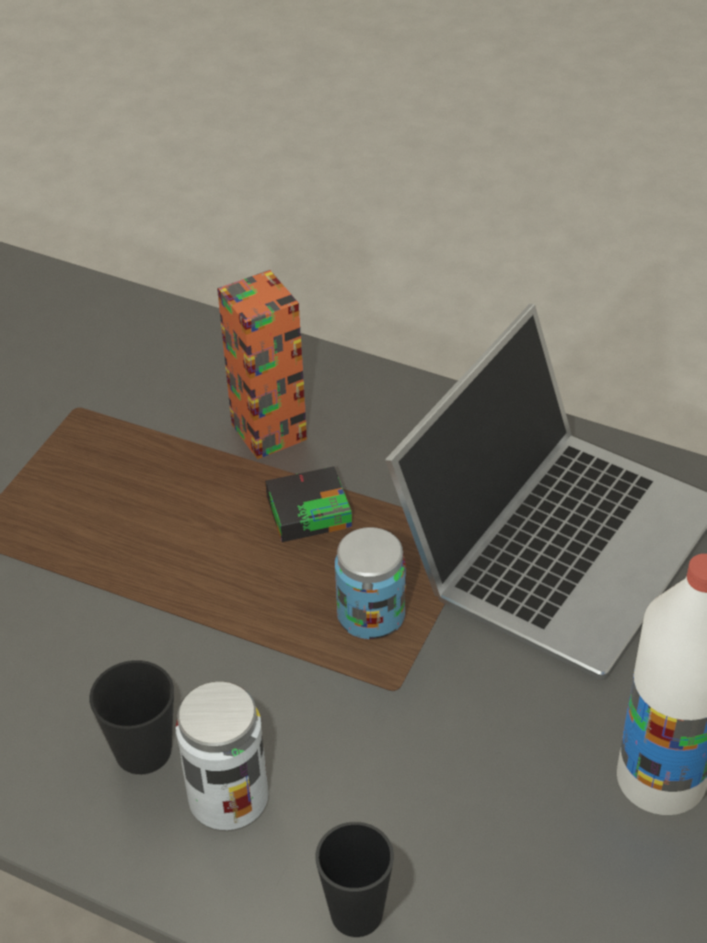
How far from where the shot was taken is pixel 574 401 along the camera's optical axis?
9.771 feet

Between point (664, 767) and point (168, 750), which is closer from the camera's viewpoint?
point (664, 767)

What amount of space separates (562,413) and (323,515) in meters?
0.32

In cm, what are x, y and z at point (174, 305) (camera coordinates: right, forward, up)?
(-24.1, 203.3, 22.4)

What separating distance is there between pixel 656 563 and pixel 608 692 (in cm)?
18.0

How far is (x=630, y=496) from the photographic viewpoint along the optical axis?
1743 mm

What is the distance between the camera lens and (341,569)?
5.130ft

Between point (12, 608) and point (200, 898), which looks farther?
point (12, 608)

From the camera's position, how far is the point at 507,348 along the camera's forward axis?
1.69 m

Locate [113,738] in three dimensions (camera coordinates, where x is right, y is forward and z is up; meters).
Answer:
(-0.230, 1.452, -0.256)

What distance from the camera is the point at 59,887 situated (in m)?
1.42

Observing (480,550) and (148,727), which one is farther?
(480,550)

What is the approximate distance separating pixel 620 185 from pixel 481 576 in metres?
2.05

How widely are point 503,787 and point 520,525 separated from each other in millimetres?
341

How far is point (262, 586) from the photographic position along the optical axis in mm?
1674

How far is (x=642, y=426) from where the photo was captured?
2.92 m

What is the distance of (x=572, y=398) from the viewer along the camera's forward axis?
298.6cm
